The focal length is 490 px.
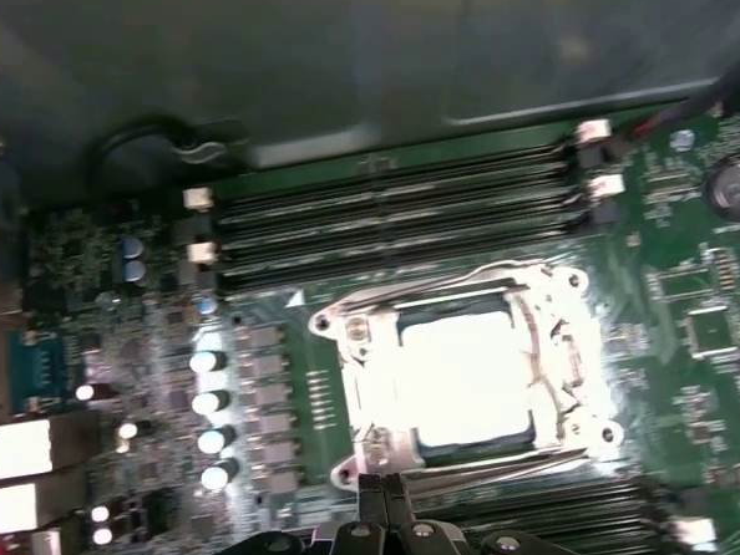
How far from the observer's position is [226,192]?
0.635ft

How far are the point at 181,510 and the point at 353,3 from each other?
174 mm

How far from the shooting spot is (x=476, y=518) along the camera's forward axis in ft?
0.552

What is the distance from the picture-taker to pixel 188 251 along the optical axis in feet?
0.612

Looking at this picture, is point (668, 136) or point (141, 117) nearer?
point (141, 117)

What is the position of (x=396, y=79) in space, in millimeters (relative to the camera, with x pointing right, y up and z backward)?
(8, 61, -153)

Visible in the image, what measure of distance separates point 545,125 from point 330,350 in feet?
0.392

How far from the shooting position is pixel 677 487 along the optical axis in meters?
0.161

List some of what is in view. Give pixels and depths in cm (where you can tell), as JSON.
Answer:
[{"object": "cpu cover", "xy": [551, 360], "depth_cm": 17.3}, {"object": "thin wire lever", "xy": [442, 285]}]

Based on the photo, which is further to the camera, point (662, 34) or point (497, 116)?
point (497, 116)

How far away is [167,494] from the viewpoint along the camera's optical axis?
6.96 inches

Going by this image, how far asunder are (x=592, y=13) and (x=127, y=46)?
122mm

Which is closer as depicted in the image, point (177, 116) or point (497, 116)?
point (177, 116)

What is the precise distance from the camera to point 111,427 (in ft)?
0.595

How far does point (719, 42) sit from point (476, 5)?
94 millimetres

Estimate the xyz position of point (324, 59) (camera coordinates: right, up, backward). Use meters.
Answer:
(-0.013, 0.061, -0.138)

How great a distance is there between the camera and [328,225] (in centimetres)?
18.9

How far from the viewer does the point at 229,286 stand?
0.183 m
